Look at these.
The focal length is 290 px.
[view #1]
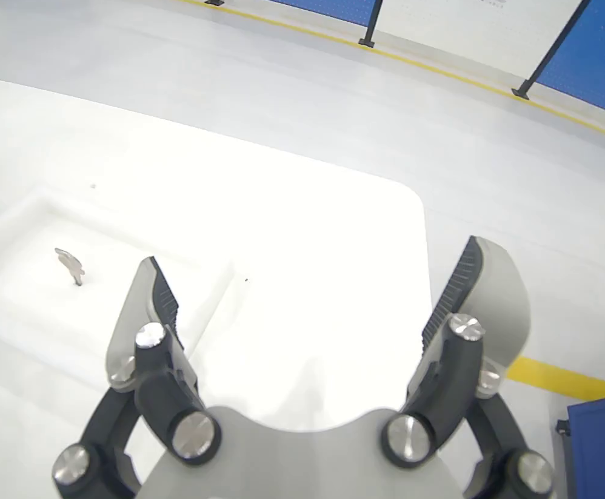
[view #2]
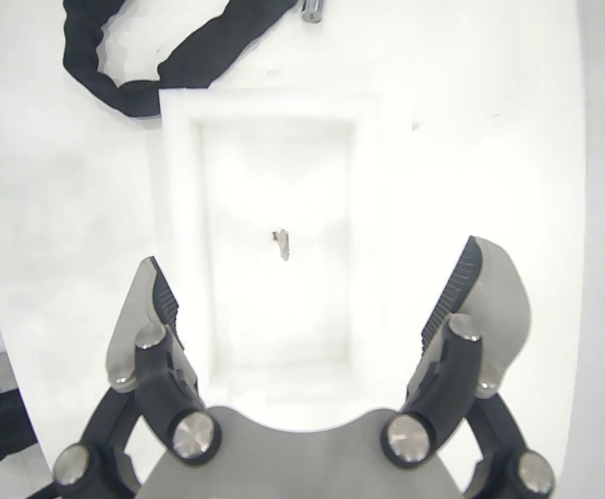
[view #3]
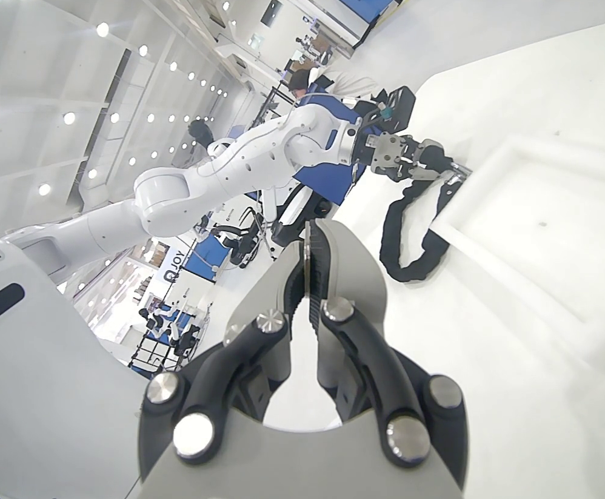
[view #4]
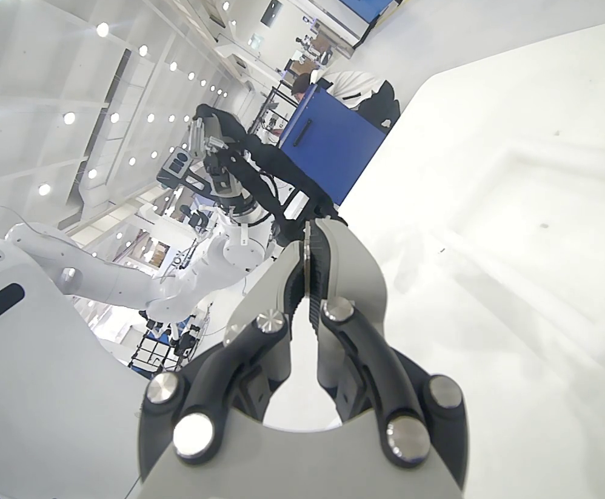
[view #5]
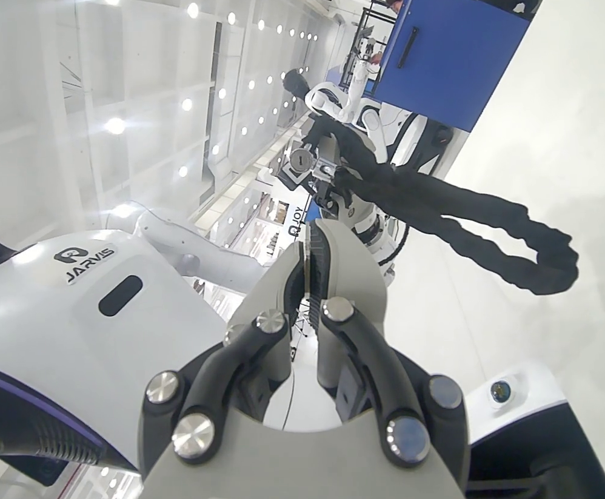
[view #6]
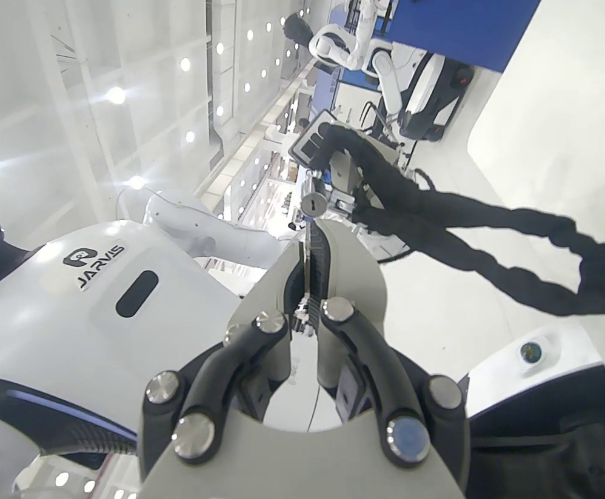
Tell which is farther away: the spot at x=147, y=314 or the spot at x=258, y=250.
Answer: The spot at x=258, y=250 lies farther out.
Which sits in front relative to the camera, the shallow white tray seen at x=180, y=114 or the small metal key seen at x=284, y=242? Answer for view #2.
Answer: Going with the shallow white tray.
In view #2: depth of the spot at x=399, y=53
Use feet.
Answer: That's 0.8 ft.
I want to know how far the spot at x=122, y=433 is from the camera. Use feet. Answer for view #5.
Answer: About 1.1 ft.
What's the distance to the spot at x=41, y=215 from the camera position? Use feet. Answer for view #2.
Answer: Somewhere near 0.8 ft.
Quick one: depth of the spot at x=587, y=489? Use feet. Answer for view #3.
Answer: Roughly 0.6 ft from the viewpoint.
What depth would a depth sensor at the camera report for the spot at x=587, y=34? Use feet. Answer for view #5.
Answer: 1.3 ft, roughly.
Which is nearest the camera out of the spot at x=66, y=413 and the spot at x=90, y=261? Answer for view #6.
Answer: The spot at x=66, y=413, by the look of it.
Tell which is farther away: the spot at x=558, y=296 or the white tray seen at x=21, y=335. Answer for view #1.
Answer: The spot at x=558, y=296 is further.
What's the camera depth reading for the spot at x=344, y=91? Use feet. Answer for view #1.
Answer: Looks like 6.6 ft.
